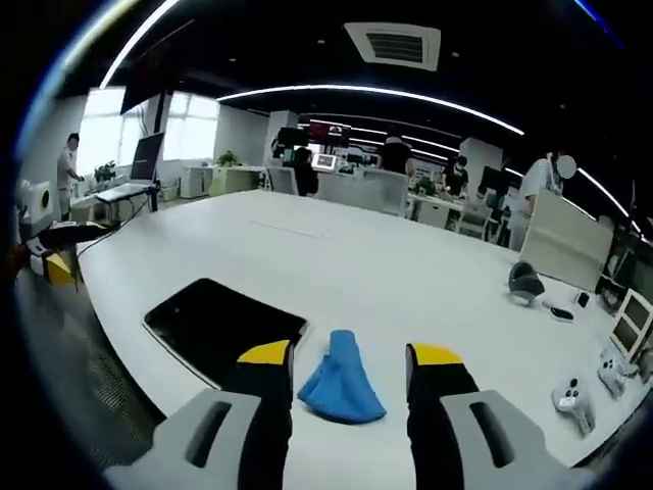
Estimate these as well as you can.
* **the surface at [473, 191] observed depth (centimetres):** 438.4
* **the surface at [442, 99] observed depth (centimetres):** 302.8
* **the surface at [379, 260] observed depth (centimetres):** 55.4
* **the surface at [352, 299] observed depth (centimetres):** 37.6
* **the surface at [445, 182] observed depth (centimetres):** 372.8
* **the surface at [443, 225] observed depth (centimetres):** 267.8
